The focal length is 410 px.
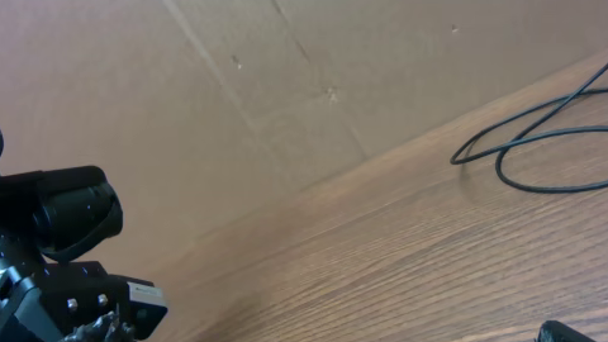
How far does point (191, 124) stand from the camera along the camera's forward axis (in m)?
0.699

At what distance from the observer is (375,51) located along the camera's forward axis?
0.572 m

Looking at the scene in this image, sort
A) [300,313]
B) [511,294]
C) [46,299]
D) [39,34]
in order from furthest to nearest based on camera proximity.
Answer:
[39,34], [300,313], [511,294], [46,299]

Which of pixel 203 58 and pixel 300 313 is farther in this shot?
pixel 203 58

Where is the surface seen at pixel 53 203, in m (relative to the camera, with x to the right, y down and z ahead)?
(-0.205, 0.027, 0.352)

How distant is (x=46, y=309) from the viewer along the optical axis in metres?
0.252

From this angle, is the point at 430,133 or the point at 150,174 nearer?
the point at 430,133

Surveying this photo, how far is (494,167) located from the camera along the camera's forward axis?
0.427 meters

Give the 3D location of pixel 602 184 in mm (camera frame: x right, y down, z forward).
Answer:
(245, 11, 316)

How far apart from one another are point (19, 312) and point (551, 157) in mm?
444

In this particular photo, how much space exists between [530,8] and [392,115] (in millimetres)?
223

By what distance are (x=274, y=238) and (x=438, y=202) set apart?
265 millimetres

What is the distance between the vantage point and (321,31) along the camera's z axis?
580 mm

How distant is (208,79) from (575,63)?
51.9cm

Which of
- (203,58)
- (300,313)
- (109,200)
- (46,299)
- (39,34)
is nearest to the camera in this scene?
(46,299)

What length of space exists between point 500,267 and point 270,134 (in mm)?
438

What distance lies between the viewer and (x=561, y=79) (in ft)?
1.630

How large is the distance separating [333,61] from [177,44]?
9.42 inches

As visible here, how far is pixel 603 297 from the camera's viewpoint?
0.244m

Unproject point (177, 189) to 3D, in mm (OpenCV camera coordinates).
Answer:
(-228, 34, 769)

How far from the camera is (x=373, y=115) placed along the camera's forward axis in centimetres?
61.6

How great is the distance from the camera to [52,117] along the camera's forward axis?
2.497 ft

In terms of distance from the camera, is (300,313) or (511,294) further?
(300,313)
